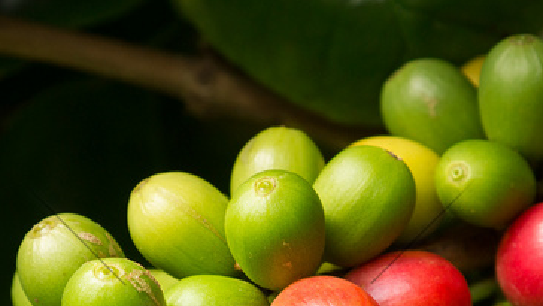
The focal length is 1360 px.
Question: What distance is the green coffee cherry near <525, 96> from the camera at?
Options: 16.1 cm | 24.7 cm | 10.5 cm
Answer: 16.1 cm

